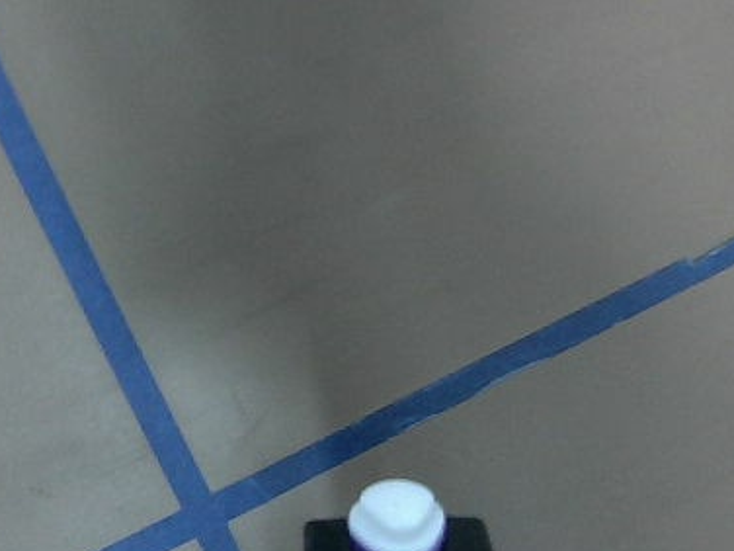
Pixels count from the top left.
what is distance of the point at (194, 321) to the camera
10.9 inches

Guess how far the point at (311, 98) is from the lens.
11.0 inches

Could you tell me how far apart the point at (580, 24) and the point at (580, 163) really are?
1.8 inches

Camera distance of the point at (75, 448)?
10.8 inches

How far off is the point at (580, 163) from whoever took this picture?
11.7 inches

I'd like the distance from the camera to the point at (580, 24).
11.6 inches

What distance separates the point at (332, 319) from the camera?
11.3 inches

